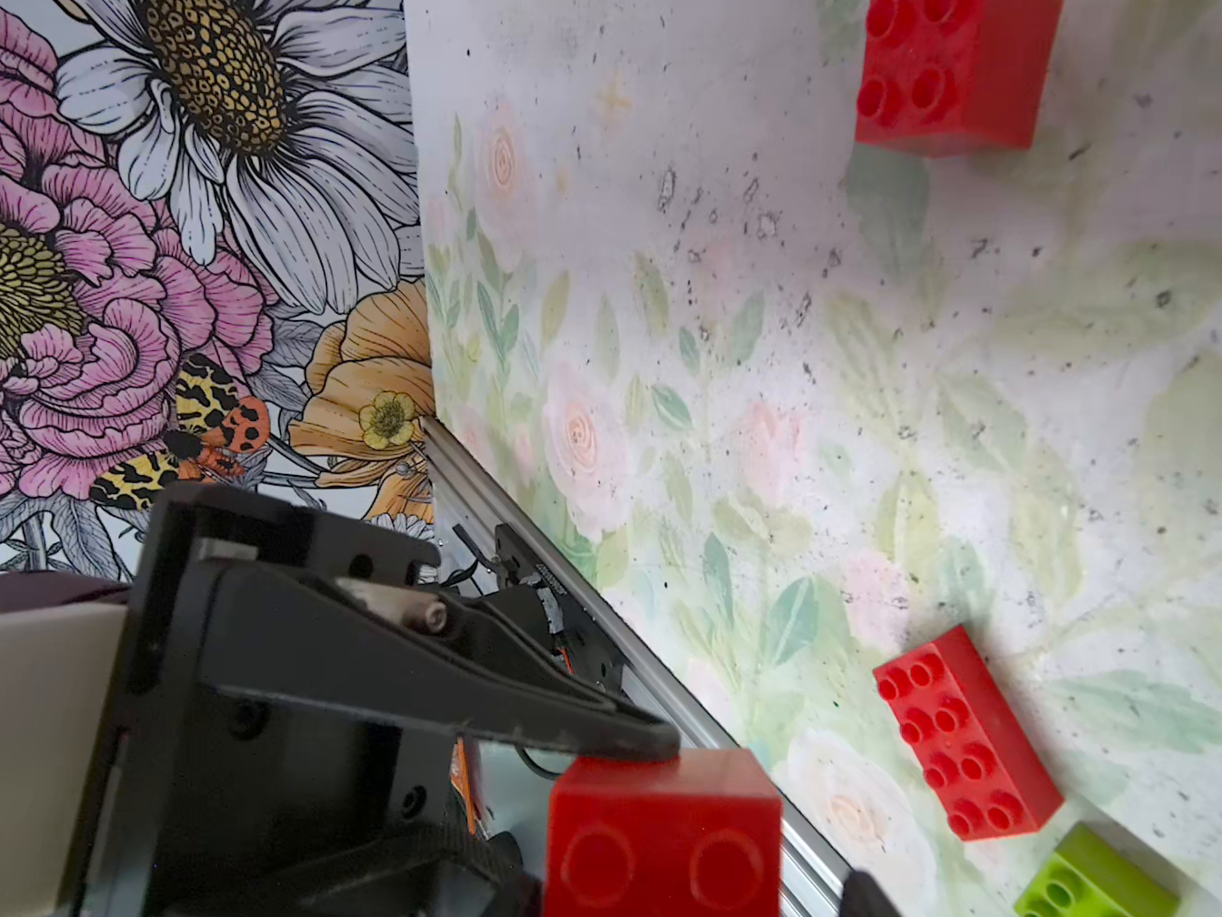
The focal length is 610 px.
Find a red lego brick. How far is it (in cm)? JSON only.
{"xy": [663, 869], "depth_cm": 8.2}
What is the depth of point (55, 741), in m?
0.109
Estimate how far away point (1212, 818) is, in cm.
17.2
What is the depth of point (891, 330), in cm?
21.6
